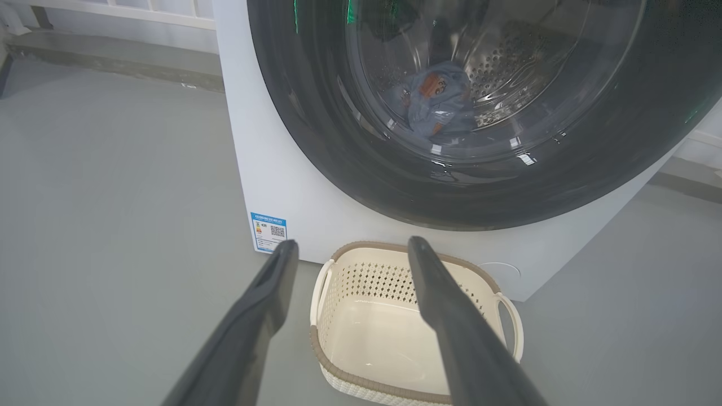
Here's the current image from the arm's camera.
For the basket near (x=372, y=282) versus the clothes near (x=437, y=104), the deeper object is the basket.
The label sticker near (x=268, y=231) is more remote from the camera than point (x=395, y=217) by 10.4 cm.
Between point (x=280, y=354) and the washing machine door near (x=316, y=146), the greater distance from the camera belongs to point (x=280, y=354).
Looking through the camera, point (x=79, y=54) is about 88.9 cm away.
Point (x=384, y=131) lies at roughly 35.7 cm from the camera.
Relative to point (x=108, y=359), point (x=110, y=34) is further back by 59.4 cm.
